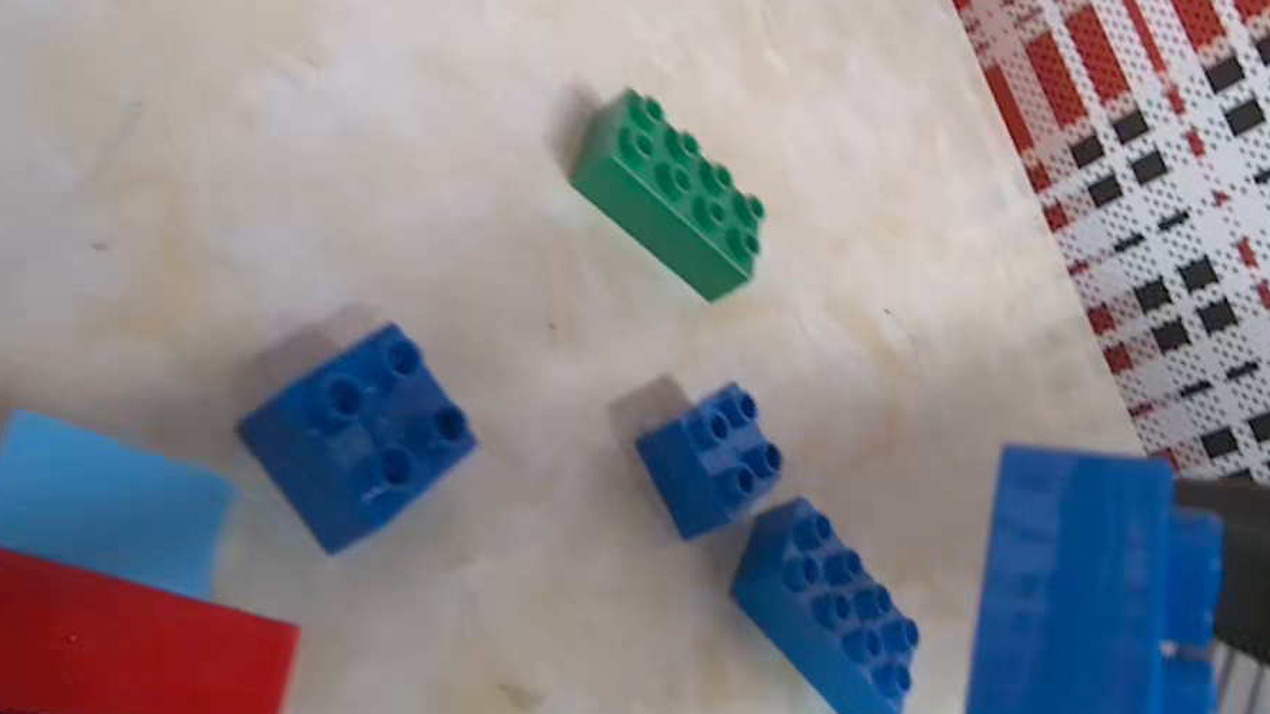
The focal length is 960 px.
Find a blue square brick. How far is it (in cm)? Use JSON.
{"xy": [1083, 624], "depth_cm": 10.4}
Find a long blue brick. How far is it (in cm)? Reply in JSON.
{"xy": [826, 617], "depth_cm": 28.1}
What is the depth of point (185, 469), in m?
0.153
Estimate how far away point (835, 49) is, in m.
0.486
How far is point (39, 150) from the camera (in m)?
0.183
